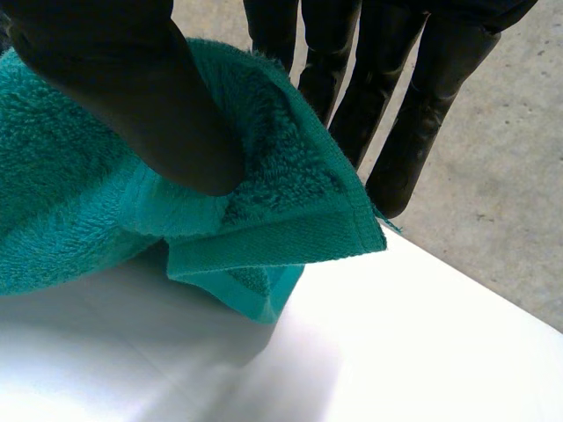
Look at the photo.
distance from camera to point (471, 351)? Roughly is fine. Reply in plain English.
Point (471, 351) sits 465 mm from the camera.
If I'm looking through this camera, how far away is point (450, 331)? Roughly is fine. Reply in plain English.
The z-distance from the camera to point (450, 331) is 489 mm.
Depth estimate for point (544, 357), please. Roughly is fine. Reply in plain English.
The depth of point (544, 357) is 508 mm.
